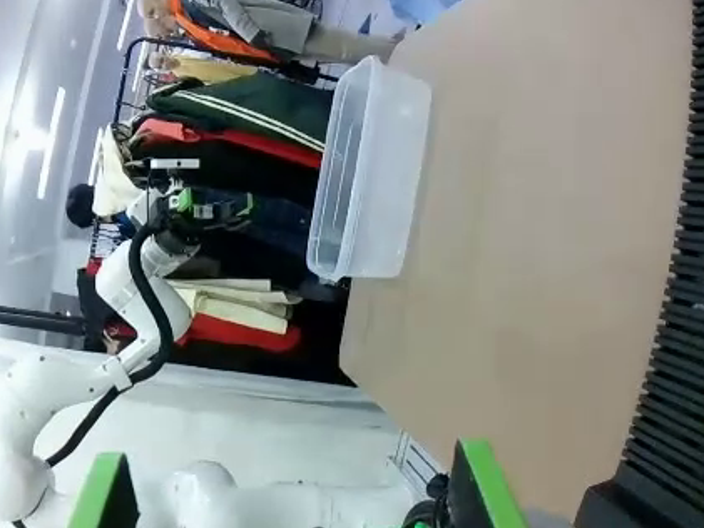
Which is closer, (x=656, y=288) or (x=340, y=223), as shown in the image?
(x=656, y=288)

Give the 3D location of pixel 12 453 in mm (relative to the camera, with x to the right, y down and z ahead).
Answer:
(-517, 292, 788)

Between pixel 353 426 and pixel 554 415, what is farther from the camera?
pixel 353 426

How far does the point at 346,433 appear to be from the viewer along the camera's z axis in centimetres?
209.3

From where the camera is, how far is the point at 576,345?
480mm

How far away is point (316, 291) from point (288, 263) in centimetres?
15.8

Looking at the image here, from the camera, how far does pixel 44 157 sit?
492.6 centimetres

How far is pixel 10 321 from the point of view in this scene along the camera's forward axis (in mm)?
2041

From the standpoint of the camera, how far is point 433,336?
0.747 metres

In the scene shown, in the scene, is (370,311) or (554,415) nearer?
(554,415)

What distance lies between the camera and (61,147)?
5548mm

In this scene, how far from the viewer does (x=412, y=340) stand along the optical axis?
80.8 centimetres

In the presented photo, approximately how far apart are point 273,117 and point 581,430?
1660 millimetres

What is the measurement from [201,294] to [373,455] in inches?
33.62

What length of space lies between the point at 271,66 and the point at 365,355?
3.154 m

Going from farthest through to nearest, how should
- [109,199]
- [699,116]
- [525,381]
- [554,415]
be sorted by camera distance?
[109,199], [525,381], [554,415], [699,116]

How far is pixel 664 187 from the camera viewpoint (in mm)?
405

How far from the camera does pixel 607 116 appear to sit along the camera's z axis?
18.99 inches

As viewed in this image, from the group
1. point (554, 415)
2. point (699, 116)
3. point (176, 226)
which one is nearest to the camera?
point (699, 116)

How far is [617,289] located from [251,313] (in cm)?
173.9

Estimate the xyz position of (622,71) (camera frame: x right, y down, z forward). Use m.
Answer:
(0.235, -0.165, 0.465)

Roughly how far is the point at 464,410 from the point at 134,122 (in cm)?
173.4

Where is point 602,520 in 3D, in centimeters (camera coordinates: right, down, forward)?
(16.6, 16.2, 34.2)
